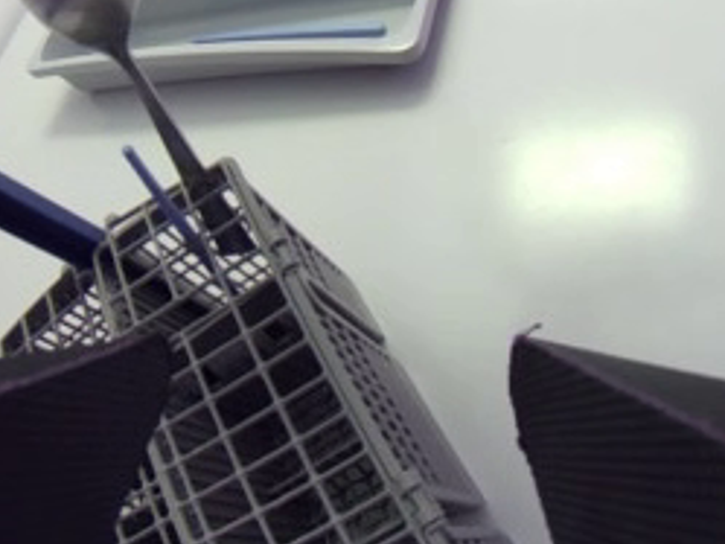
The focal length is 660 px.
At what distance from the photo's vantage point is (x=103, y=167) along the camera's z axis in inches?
19.43

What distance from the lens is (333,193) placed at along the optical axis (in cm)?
38.8

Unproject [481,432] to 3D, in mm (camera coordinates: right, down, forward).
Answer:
(55, 76, 300)

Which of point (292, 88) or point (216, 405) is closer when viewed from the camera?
point (216, 405)

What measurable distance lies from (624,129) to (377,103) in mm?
154

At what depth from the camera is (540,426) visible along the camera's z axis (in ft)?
0.32

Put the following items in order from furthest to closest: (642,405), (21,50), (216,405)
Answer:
(21,50)
(216,405)
(642,405)

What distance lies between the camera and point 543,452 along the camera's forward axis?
9.6cm

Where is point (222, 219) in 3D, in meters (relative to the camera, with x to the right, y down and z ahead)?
(-0.054, -0.020, 0.252)

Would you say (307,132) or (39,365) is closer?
(39,365)

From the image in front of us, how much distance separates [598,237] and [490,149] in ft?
0.27

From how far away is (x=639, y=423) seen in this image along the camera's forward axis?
0.07 m

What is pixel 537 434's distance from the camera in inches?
3.87

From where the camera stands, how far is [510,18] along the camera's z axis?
1.261ft

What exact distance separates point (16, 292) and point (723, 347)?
19.25 inches

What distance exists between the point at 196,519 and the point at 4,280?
37.6cm

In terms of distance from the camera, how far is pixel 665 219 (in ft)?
0.98

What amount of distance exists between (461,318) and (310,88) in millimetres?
199

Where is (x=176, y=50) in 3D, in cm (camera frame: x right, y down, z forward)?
(-13.1, -15.1, 42.8)

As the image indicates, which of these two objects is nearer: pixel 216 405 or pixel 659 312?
pixel 216 405

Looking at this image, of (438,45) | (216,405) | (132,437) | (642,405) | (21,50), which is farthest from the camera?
(21,50)

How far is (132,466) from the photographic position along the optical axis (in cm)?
9.4

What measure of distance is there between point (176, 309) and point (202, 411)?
4.4 cm
